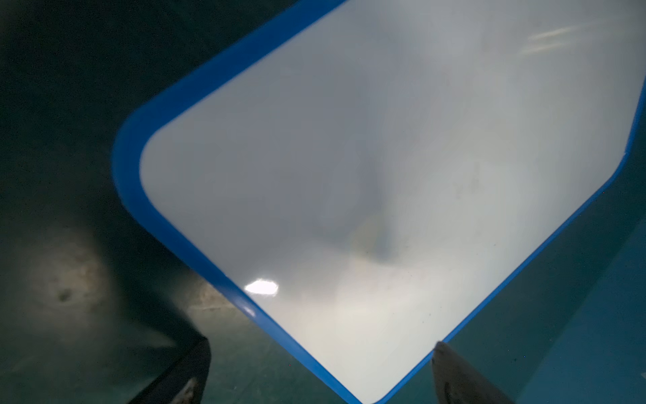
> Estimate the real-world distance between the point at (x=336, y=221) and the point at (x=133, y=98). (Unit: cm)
7.8 cm
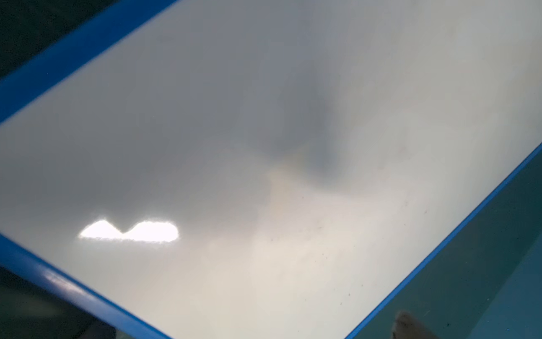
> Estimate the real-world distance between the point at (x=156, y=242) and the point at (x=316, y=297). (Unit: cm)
9.8 cm
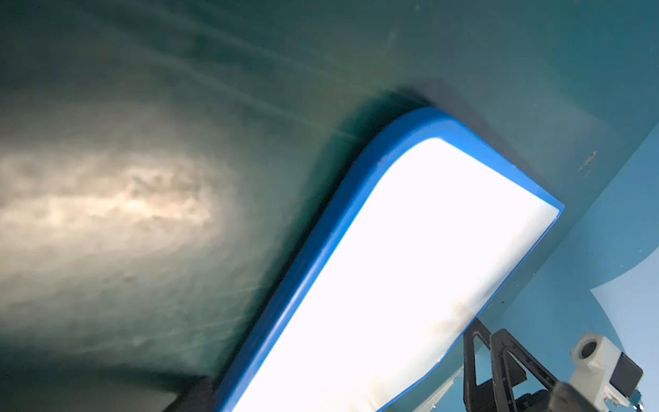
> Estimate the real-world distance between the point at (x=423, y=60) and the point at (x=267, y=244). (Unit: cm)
5.3 cm
